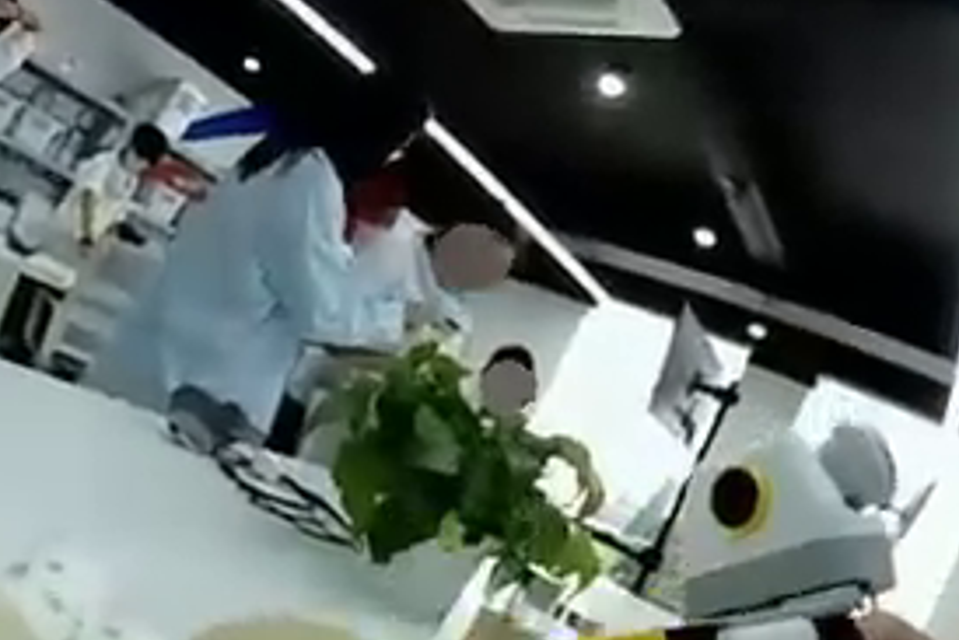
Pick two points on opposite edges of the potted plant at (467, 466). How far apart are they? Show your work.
Actual size ~ 31.8 cm
Opposite edges: (334, 466), (593, 466)
Size in the image = 593 - 334 = 259 px
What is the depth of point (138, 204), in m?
4.945
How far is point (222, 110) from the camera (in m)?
5.460
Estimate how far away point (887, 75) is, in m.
2.513
